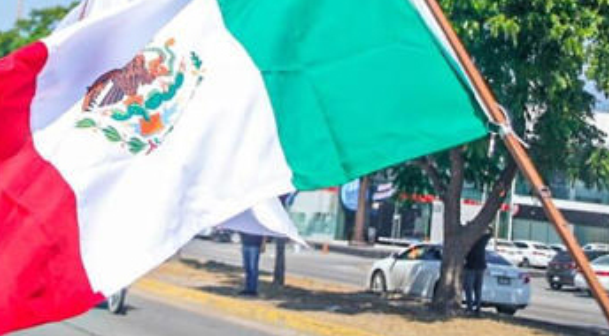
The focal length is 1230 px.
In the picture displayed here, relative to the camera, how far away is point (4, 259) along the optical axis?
13.6 feet

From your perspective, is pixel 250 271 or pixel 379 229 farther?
pixel 379 229

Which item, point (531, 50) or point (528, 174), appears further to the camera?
point (531, 50)

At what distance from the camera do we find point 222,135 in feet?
15.1

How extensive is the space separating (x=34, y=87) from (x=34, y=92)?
0.06 feet

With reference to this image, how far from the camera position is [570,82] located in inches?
745

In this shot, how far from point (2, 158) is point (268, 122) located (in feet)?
3.29

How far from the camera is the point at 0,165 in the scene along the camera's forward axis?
434 cm

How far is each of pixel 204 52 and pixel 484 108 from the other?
1114 mm

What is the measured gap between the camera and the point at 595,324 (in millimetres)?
25118

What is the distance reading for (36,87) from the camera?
4481 mm

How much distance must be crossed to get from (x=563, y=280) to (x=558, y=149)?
895 inches

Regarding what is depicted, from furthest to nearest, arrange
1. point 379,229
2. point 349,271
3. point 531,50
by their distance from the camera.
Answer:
point 379,229, point 349,271, point 531,50

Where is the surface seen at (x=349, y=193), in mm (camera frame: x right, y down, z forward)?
(1442, 831, 39821)

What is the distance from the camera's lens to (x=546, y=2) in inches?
708

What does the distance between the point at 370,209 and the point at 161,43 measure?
164 ft

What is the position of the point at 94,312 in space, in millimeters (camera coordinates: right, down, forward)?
(-2981, 2050, 17307)

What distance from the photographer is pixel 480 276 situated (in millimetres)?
22652

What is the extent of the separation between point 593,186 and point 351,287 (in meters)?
8.53

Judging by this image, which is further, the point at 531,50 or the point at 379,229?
the point at 379,229

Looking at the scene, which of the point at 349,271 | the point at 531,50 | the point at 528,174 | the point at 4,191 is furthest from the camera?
the point at 349,271

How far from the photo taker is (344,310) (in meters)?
20.2

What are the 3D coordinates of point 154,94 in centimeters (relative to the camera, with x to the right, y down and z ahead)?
(-56, -28, 462)
